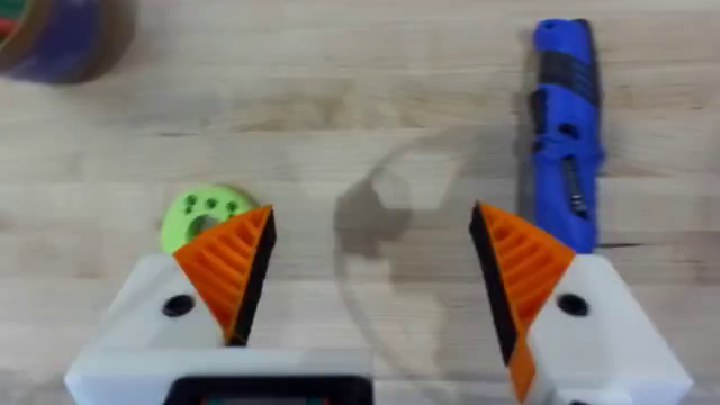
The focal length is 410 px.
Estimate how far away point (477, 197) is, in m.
0.361
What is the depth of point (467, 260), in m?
0.363
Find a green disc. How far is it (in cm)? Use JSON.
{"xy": [208, 204], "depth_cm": 36.9}
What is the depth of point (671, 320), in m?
0.346
